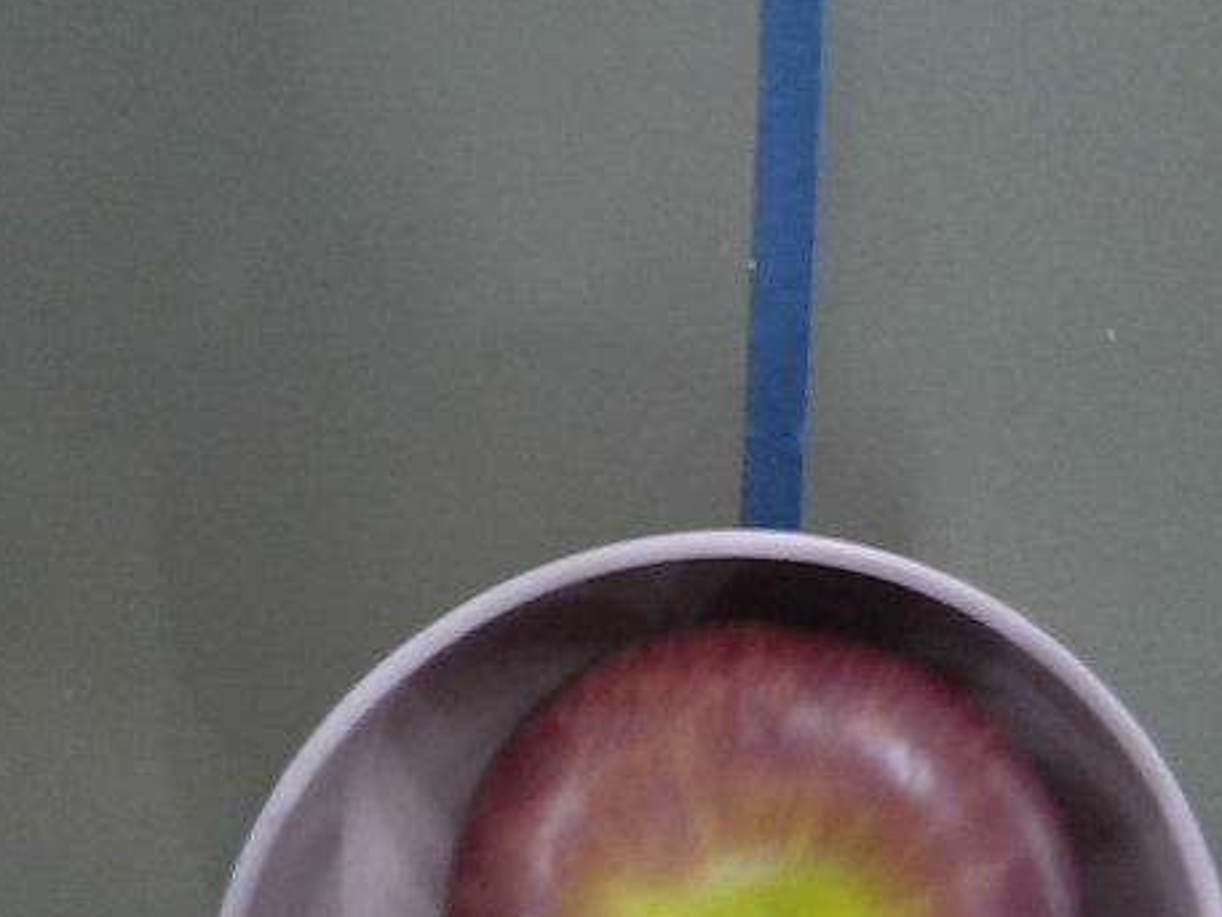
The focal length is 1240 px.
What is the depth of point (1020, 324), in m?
0.20
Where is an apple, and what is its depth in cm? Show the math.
Position in the image: (758, 830)
Opposite edges: (463, 826), (1060, 826)
Span in pixels = 1060 − 463 = 597 px
Actual span ≈ 7.8 cm
Depth = focal length × actual span / span in pixels = 1240 × 7.8 / 597 = 16.2 cm
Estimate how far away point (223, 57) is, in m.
0.19
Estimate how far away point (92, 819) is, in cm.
19.3
